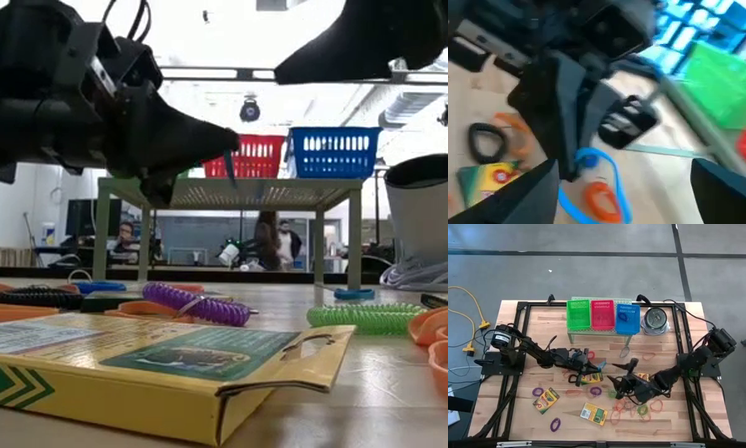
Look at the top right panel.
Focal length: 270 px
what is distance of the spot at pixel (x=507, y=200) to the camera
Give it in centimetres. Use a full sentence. The estimated depth of the spot at pixel (x=507, y=200) from the camera is 6.9 cm.
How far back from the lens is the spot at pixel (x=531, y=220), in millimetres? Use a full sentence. In this image, the depth of the spot at pixel (x=531, y=220) is roughly 74 mm.
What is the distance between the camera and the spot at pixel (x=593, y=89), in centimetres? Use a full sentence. From the lens, the spot at pixel (x=593, y=89) is about 21.0 cm away.
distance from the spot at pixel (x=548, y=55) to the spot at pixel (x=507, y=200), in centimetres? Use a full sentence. As the crow flies, the spot at pixel (x=548, y=55) to the spot at pixel (x=507, y=200) is 13.4 cm.
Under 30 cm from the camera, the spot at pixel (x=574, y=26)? Yes
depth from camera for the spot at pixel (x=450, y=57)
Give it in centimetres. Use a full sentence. The spot at pixel (x=450, y=57) lies at roughly 19.7 cm from the camera.
